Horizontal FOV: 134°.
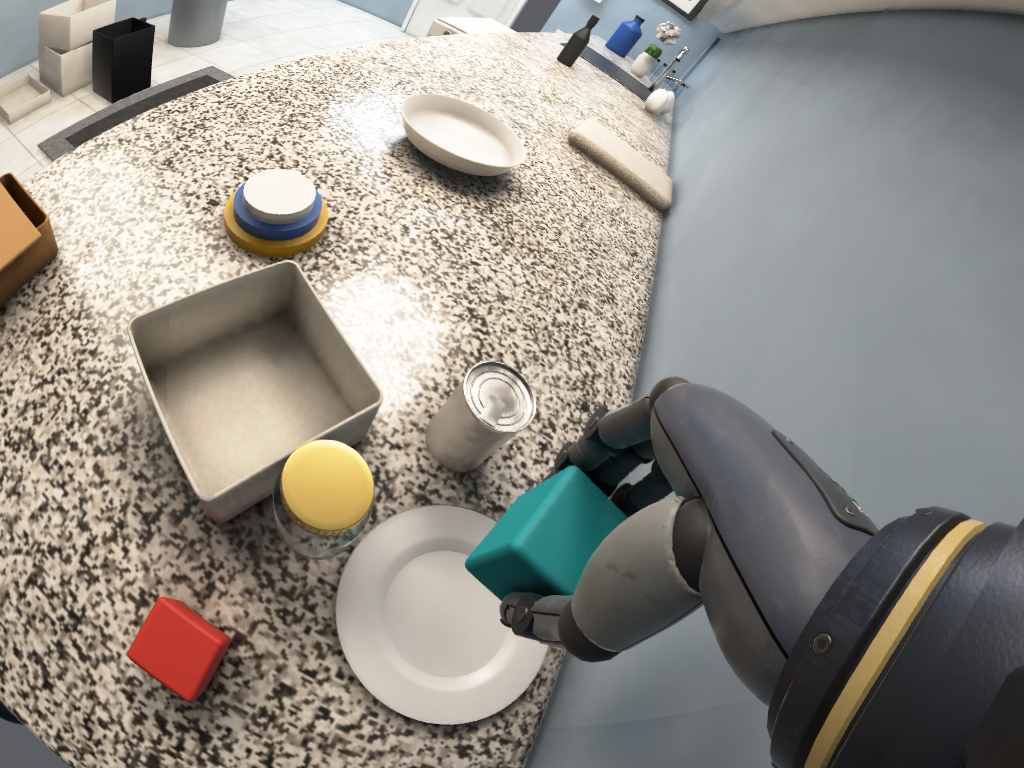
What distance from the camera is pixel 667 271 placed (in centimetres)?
72.6

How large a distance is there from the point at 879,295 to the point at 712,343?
216 millimetres

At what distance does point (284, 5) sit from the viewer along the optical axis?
8.769 ft

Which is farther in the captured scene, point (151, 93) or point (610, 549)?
point (151, 93)

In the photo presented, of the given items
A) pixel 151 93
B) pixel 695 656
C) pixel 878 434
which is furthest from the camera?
pixel 151 93

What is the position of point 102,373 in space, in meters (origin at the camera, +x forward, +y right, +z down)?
(0.252, -0.340, -0.009)

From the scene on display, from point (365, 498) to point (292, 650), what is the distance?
5.53 inches

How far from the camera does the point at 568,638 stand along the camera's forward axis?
0.11 m

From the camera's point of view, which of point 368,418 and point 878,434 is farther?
point 368,418

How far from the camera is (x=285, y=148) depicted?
47.5cm

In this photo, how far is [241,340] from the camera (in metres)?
0.33

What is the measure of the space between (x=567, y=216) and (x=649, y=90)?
2.10 metres

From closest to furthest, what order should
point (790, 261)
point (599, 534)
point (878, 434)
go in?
point (599, 534), point (878, 434), point (790, 261)

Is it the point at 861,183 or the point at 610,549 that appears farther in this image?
the point at 861,183

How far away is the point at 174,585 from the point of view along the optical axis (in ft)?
0.72

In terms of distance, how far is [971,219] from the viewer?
173 millimetres

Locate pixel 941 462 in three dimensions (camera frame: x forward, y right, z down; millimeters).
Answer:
(149, 226, 41)

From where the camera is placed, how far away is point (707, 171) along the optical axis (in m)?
0.85

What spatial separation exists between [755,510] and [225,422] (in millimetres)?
352

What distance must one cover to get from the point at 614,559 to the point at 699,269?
23.85 inches

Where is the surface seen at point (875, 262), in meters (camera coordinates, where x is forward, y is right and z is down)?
(0.265, 0.299, -0.100)

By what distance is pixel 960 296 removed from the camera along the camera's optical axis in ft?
0.56

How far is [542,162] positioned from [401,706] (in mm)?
866
